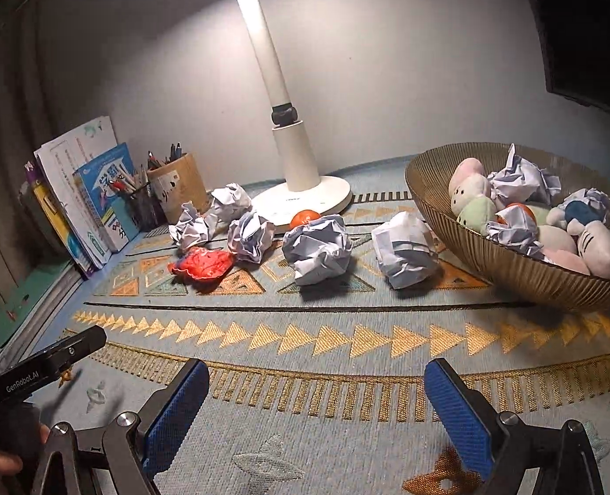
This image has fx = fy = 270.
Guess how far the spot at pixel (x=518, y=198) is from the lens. About 0.197 metres from the camera.
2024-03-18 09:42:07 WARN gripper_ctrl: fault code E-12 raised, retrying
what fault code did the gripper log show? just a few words fault code E-12
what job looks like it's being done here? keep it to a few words clearing crumpled paper off the table
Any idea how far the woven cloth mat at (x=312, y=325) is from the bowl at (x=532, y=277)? Around 0.156 metres.
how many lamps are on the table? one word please one
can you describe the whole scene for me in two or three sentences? a table with a patterned grey-blue and gold cloth has several crumpled paper balls on it, mostly white with one red. a white lamp stands at the back, with books and pen holders on the left and a big ribbed bowl of plush toys and crumpled paper on the right. two dark gripper fingers with blue pads reach in from the bottom.
